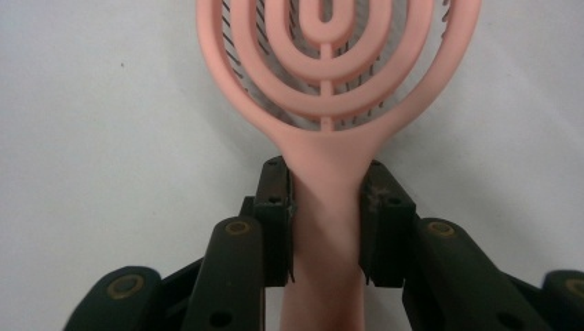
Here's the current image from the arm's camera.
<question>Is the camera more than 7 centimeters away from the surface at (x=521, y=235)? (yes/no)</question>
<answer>Yes</answer>
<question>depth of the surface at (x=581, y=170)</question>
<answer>The z-distance from the camera to the surface at (x=581, y=170) is 11.2 centimeters.</answer>
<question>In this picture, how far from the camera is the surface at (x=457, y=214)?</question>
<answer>In camera coordinates, the surface at (x=457, y=214) has a depth of 11.1 centimeters.</answer>
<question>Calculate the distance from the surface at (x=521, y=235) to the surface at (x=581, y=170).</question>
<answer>As the crow flies, the surface at (x=521, y=235) to the surface at (x=581, y=170) is 3.4 centimeters.</answer>
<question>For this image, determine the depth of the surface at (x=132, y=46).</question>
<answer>In this image, the depth of the surface at (x=132, y=46) is roughly 11.2 centimeters.</answer>
